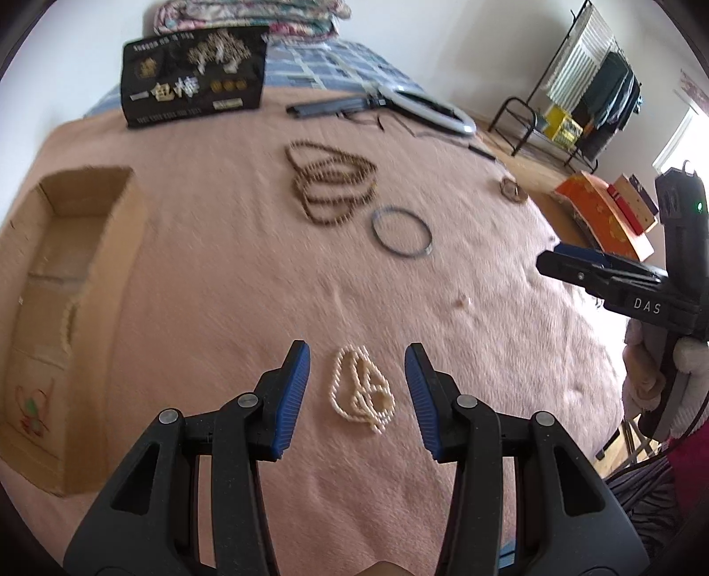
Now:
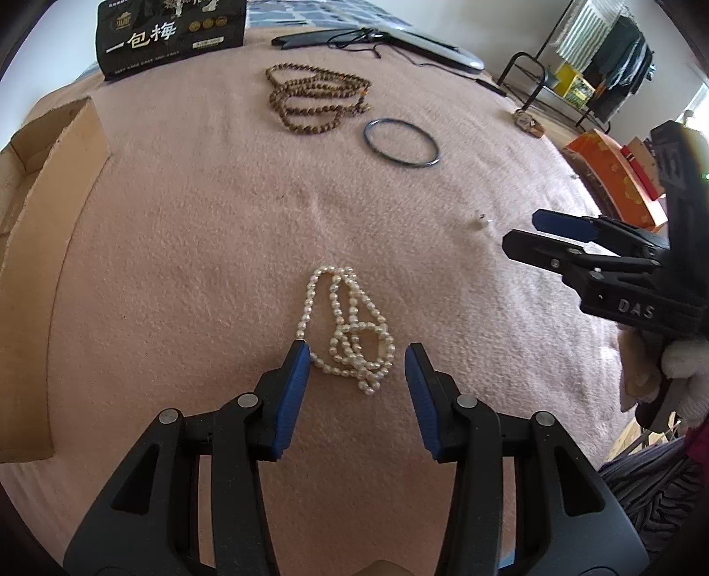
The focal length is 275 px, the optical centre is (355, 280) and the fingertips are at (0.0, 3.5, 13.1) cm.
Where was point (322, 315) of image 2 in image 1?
[345, 381]
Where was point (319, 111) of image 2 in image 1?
[335, 201]
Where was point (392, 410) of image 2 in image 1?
[393, 444]
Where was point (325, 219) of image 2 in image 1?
[345, 308]
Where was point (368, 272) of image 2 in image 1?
[376, 349]
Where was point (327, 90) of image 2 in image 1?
[340, 177]
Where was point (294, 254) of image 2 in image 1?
[324, 336]
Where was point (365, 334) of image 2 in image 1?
[375, 394]
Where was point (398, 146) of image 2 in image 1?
[399, 238]
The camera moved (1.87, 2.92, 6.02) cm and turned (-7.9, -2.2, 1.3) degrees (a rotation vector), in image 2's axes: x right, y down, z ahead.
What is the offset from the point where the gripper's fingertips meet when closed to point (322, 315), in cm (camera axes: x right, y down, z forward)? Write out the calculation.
Same point in image 1: (345, 381)
Lens distortion: small
Corrected for the turn = (345, 381) rotated by (7.9, 2.2, -1.3) degrees = (358, 340)
Parallax in x = 358 - 322 = 36 px
Pixels from centre = 358 - 355 = 3 px
Depth = (focal length * move right - pixels from centre * move ahead) / parallax = (275 * 1.87 - 3 * 6.02) / 36 = (514.25 - 18.06) / 36 = 496.19 / 36 = 13.8 cm
Right of the camera = (x - centre x) * depth / focal length = (322 - 355) * 13.8 / 275 = -1.7 cm
Down from the camera = (y - centre y) * depth / focal length = (315 - 280) * 13.8 / 275 = 1.8 cm
From the fingertips = (right, down, depth) - fingertips = (-1.7, 1.8, 13.8) - (0.0, 3.5, 13.1) = (-1.7, -1.7, 0.7) cm
Would the fingertips close on that exact spot? maybe
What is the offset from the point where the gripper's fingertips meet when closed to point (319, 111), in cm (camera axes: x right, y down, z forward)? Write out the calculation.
Same point in image 1: (335, 201)
Lens distortion: too large to triangulate
Depth ~ 21.1 cm
Right of the camera ~ -3.2 cm
Down from the camera ~ -15.1 cm
From the fingertips = (right, down, depth) - fingertips = (-3.2, -15.1, 21.1) - (0.0, 3.5, 13.1) = (-3.2, -18.6, 8.0) cm
Would the fingertips close on that exact spot? no
